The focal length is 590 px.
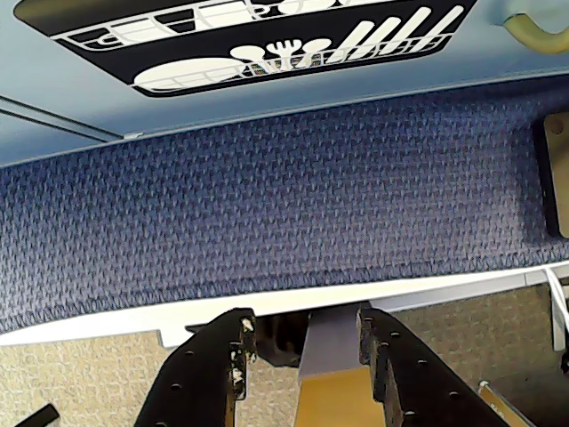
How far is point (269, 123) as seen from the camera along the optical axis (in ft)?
1.044

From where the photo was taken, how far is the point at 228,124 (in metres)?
0.317

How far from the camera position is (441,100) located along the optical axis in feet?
1.041

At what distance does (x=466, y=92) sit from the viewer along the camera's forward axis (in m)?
0.317

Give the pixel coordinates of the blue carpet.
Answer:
[267, 205]
